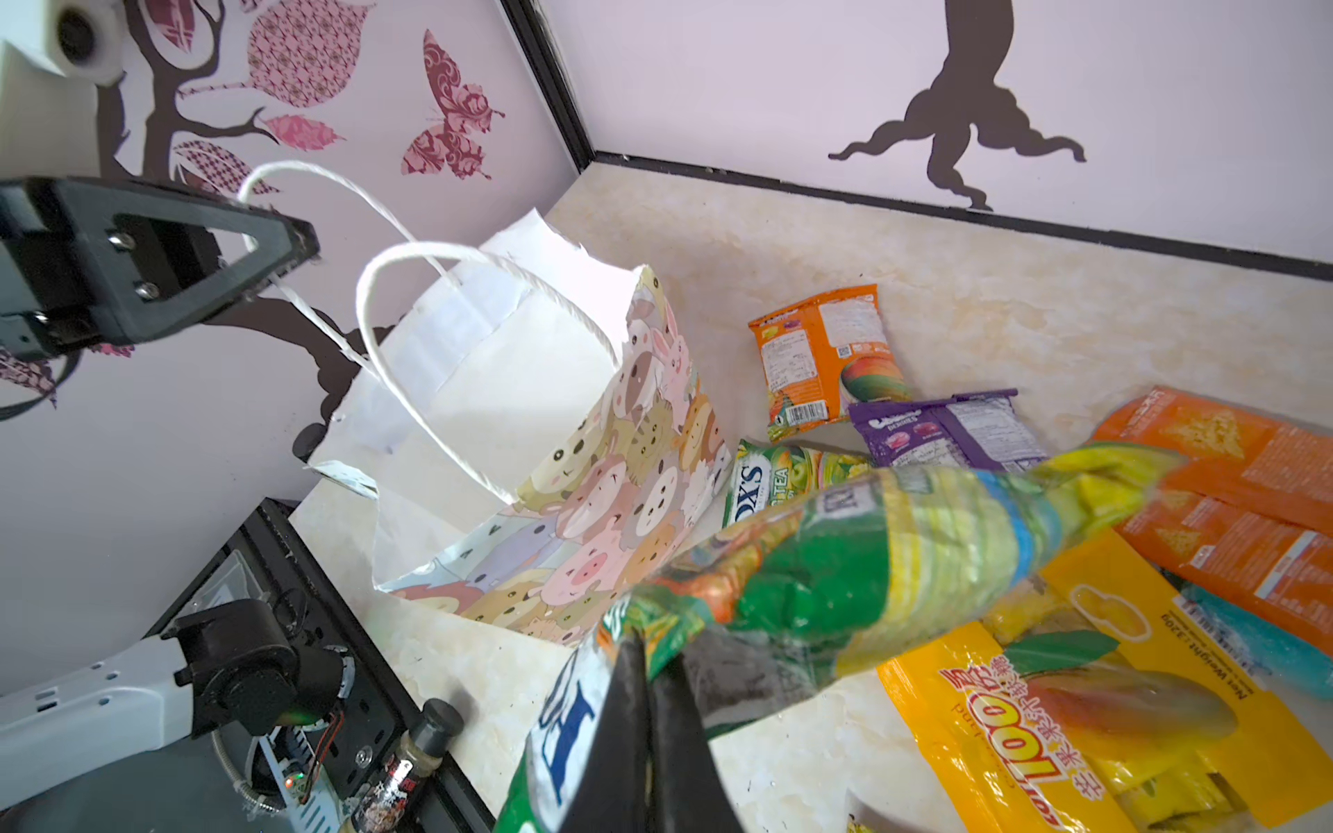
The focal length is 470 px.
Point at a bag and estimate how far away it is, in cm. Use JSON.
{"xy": [497, 522], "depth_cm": 20.7}
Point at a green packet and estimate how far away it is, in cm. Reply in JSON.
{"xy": [780, 473], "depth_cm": 41.5}
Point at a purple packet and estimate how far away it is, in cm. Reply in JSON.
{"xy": [965, 432], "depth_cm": 37.5}
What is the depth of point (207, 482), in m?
0.612
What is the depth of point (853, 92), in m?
0.539
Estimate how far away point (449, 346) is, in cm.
32.6
